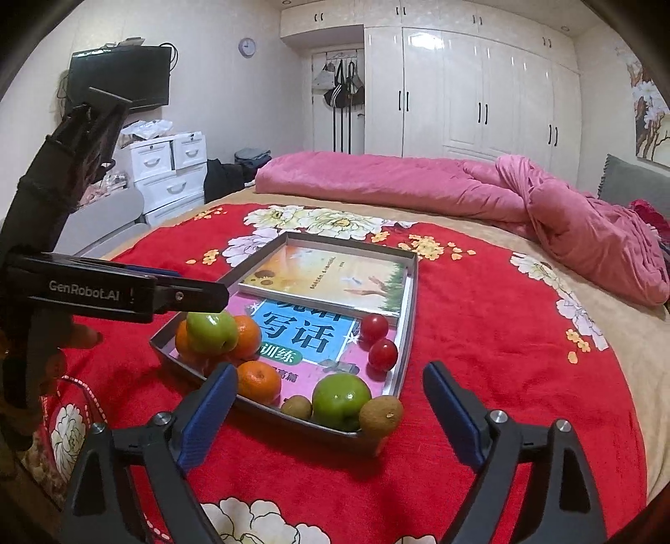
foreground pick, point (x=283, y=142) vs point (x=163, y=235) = point (x=163, y=235)
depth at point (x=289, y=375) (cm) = 22
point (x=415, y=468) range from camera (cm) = 14
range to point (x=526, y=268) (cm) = 37
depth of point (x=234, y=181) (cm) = 157
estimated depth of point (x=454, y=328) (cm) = 26
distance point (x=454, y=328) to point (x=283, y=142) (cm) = 314
